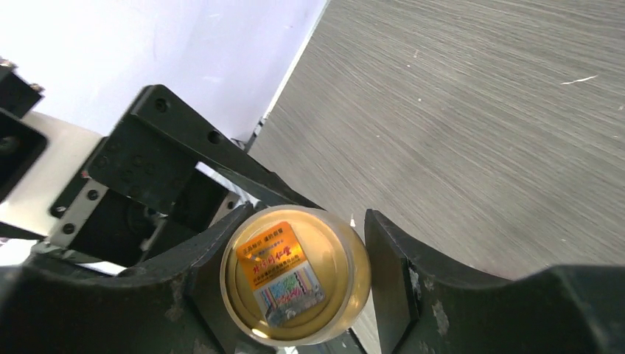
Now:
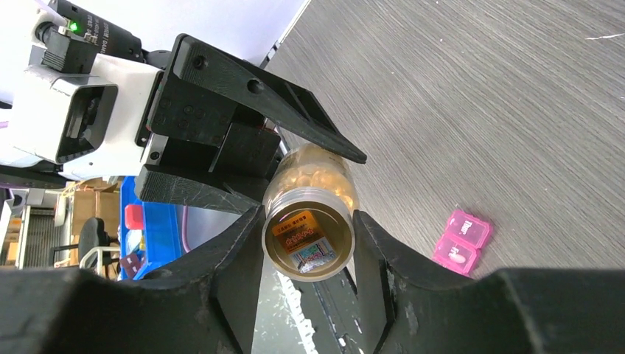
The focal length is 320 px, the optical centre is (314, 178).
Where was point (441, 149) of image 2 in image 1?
[442, 208]
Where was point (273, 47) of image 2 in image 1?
[259, 123]
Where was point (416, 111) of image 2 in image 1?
[408, 172]
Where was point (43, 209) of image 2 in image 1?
hidden
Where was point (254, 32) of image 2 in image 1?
[239, 112]
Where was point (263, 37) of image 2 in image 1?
[248, 115]
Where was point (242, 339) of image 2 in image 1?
on the gripper
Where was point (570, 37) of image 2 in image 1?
[545, 84]
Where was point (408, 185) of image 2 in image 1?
hidden
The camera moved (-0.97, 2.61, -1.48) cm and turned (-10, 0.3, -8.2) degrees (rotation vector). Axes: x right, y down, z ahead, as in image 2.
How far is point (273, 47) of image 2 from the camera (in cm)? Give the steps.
In image 1: (259, 123)
Lens distortion: small
With the camera's turn undone = (259, 123) rotated by (10, -0.3, 8.2) degrees = (267, 55)
Shift in y = 55 - 47 = 8 px, too small to triangulate
Depth ~ 68.2 cm
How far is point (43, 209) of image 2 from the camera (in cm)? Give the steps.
In image 1: hidden, so can't triangulate
Depth ~ 339.2 cm
